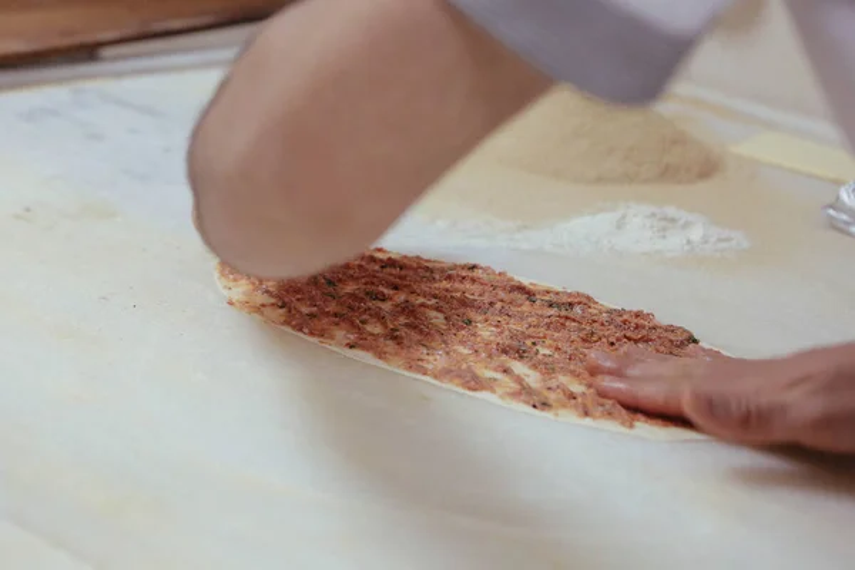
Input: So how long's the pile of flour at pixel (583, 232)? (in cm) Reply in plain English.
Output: The estimated length of the pile of flour at pixel (583, 232) is 31 cm.
